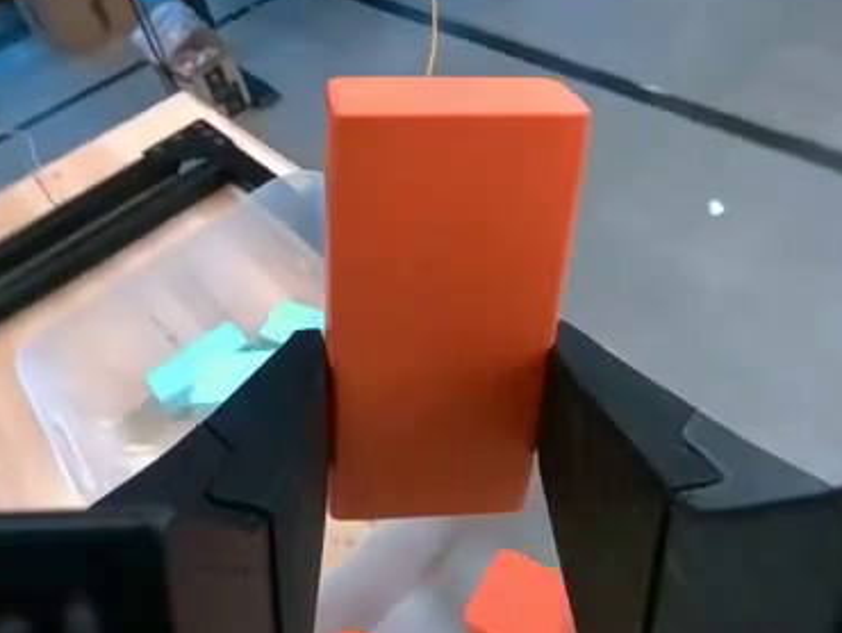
Q1. Could you tell me the width of the red-orange bar @ <456, 151>?
A1. Approximately 1.1 inches

Q2. Longest side of the red-orange bar @ <456, 151> — how long?
A2. Approximately 2.3 inches

